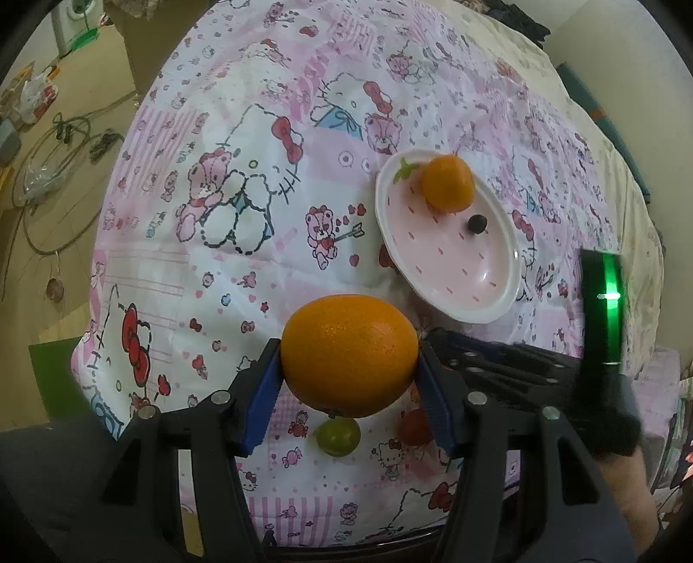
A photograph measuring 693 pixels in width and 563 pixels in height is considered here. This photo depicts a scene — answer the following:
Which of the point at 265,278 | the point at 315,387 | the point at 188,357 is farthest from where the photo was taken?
the point at 265,278

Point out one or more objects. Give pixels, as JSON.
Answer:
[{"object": "green light", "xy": [609, 299]}, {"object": "cluttered floor", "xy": [56, 143]}]

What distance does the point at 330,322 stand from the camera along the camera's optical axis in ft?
0.328

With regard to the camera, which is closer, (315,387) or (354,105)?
(315,387)

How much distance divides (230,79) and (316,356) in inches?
11.30

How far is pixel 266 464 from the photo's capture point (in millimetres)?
146

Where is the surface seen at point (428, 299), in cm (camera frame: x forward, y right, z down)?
(20.6, 6.4, 1.7)

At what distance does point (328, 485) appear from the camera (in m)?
0.156

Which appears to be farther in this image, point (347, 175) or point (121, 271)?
point (347, 175)

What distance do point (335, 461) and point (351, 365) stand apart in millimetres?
130

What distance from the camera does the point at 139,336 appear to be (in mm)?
144

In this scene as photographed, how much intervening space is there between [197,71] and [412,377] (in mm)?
361

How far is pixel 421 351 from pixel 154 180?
250 millimetres

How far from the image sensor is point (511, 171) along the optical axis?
0.347 meters

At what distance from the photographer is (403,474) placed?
0.176 meters

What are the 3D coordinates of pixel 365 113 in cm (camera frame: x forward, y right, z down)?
(26.4, 2.0, -18.8)

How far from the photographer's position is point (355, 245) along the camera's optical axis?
0.225 meters

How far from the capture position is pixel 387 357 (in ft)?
0.320
